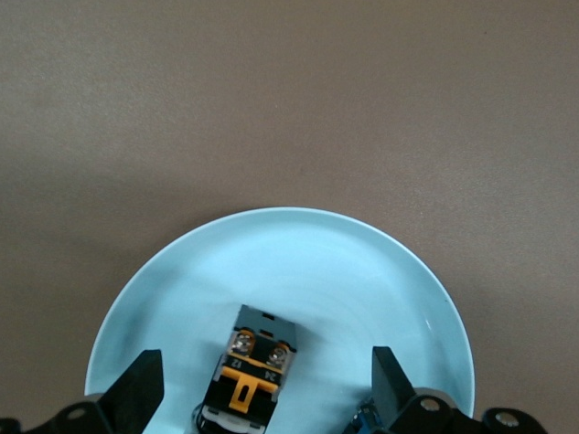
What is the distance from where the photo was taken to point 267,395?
0.486 feet

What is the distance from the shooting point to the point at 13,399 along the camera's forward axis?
18.0 centimetres

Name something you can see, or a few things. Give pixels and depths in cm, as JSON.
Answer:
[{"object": "orange switch", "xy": [251, 378], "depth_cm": 14.8}]

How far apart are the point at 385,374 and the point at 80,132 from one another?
17.7 centimetres

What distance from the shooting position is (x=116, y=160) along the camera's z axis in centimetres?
17.7

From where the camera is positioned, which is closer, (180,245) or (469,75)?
(180,245)

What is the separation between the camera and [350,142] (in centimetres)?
18.3

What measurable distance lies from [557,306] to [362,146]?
14.0 cm

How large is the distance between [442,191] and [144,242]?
15.7 centimetres

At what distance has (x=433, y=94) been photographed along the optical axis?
183mm

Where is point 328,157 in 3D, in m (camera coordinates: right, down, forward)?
(0.020, -0.030, 0.182)

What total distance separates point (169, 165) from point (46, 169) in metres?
0.061

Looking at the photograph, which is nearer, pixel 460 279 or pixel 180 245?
pixel 180 245

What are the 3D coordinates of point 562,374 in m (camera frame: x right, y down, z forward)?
(0.153, 0.088, 0.194)

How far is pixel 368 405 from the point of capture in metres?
0.181

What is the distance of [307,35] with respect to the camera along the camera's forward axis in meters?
0.179

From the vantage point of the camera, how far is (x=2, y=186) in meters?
0.175
